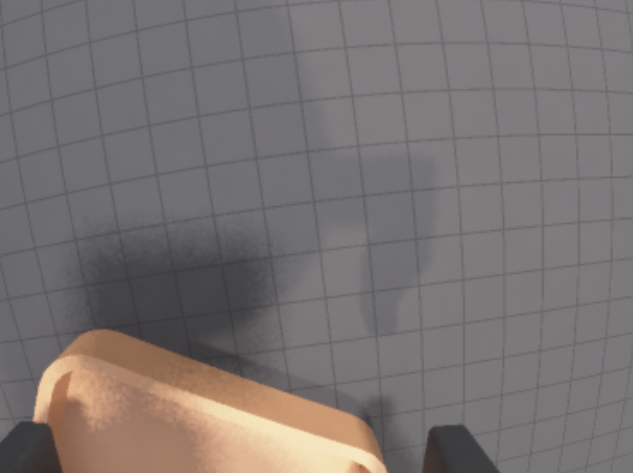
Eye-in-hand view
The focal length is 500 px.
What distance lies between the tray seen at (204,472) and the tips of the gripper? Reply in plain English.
The gap from the gripper tips to the tray seen at (204,472) is around 0.056 m.

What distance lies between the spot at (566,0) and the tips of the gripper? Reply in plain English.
The gap from the gripper tips to the spot at (566,0) is around 0.152 m.

